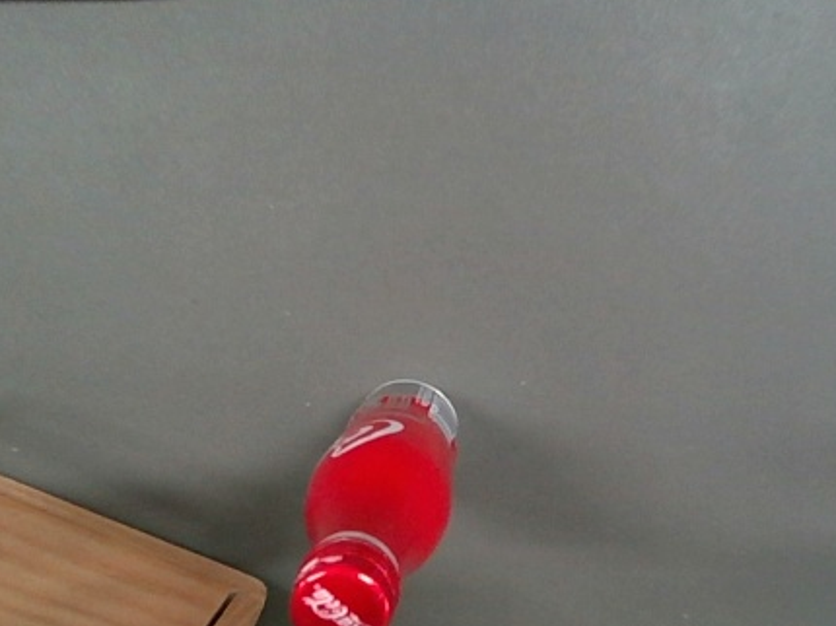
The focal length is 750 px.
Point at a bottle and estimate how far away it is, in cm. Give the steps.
Location: (380, 486)
Edge pixels: (306, 507), (445, 529)
Size in the image = √((445 − 306)² + (529 − 507)²) = 141 px
Actual size ≈ 4.7 cm
Depth = focal length × actual size ÷ size in the image = 750 × 4.7 ÷ 141 = 25.0 cm
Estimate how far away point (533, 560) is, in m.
0.40
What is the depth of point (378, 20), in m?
0.33
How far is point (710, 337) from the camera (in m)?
0.37
